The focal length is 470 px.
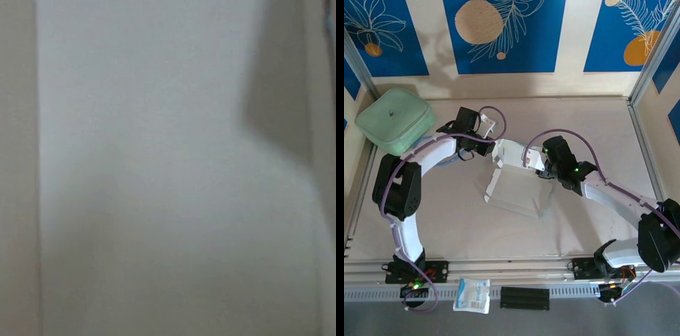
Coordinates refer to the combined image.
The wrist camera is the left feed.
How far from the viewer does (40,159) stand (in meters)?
0.222

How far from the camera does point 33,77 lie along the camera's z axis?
0.223 meters

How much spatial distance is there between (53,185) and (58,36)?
0.069 m

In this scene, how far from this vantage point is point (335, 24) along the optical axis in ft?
1.207

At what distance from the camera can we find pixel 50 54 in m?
0.226

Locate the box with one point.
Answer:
(179, 207)

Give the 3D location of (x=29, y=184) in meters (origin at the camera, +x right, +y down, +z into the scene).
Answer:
(-0.062, 0.008, 0.217)

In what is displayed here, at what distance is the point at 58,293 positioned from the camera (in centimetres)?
21.5

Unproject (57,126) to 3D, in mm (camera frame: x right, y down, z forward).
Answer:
(-50, -19, 222)

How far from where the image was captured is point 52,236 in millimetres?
220

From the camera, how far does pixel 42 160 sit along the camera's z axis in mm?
223

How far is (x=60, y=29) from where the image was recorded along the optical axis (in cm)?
22.5
